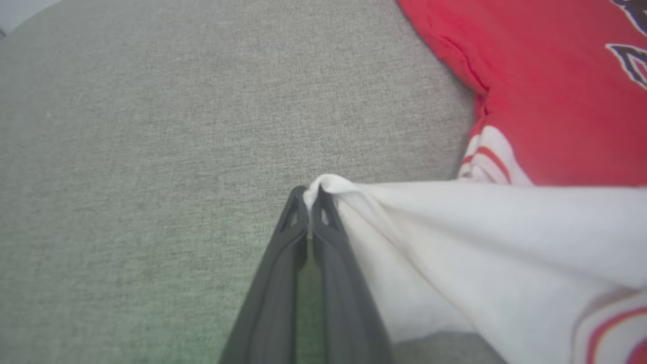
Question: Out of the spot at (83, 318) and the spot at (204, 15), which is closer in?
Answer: The spot at (83, 318)

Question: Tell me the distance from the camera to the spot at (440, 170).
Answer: 10.8 cm

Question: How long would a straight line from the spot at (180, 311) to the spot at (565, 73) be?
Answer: 20.5 cm

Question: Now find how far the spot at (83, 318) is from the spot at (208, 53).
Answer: 15.2 cm

